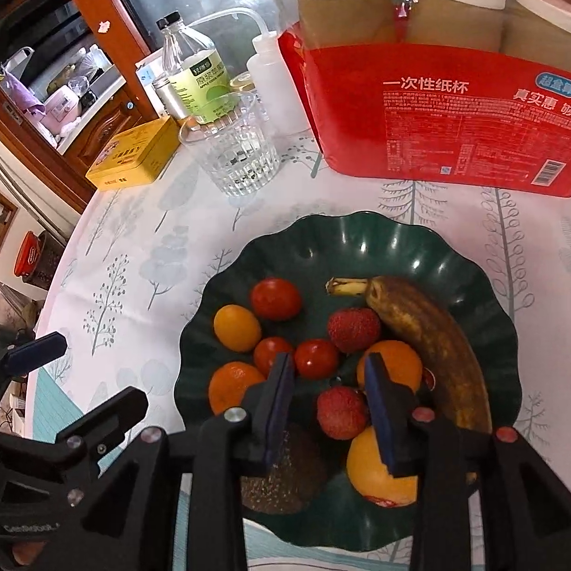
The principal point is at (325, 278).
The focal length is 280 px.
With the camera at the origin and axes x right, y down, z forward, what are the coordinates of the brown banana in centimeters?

5.9, 2.4, 16.2

